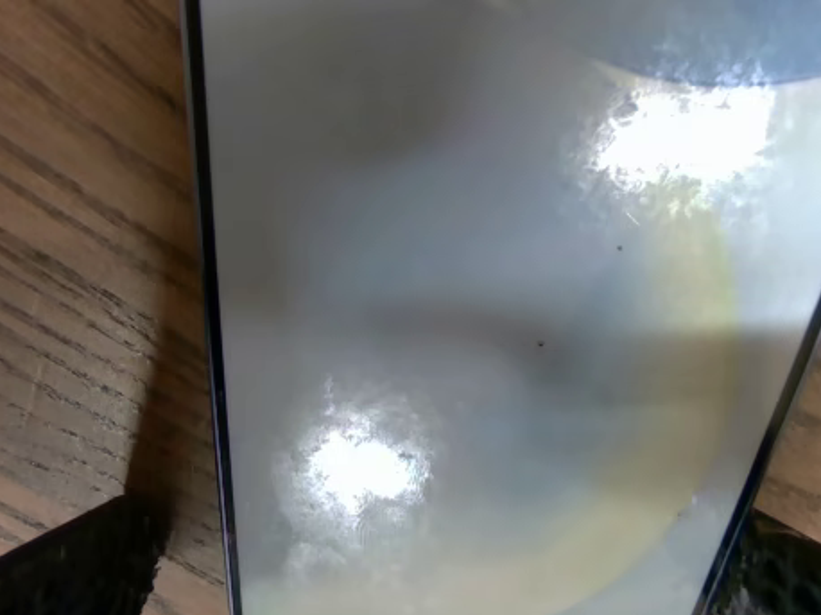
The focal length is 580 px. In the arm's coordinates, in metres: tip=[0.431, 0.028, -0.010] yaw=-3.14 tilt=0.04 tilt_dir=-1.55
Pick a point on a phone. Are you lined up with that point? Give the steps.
Phone: pixel (538, 190)
Where the gripper would land: (430, 527)
Gap right in the picture ≈ 0.013 m
Gap up in the picture ≈ 0.055 m
Picture right, in the arm's axes = (cos(yaw), sin(yaw)) = (cos(-3.14), sin(-3.14)) = (-1.000, -0.002)
Picture up, in the arm's axes = (-sin(yaw), cos(yaw)) = (0.002, -1.000)
Move = gap right × picture right + gap up × picture up = 0.013 × (-1.000, -0.002) + 0.055 × (0.002, -1.000) = (-0.013, -0.055) m
Goal = tip + move = (0.431, 0.028) + (-0.013, -0.055) = (0.418, -0.027) m
Length of the move = √((-0.013)² + (-0.055)²) = 0.057 m
Lined up (within 0.02 m)? 0.057 ≥ 0.02, so no
